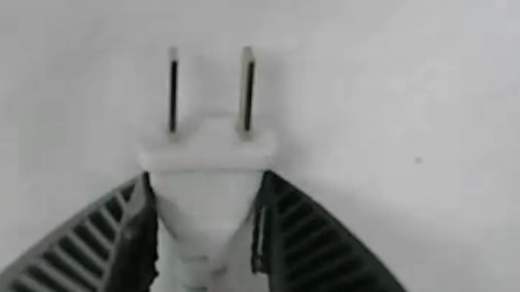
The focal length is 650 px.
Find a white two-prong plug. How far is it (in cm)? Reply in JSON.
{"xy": [206, 166], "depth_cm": 11.9}
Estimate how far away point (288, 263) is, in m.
0.102
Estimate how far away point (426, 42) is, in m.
0.117
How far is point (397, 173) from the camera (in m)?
0.127
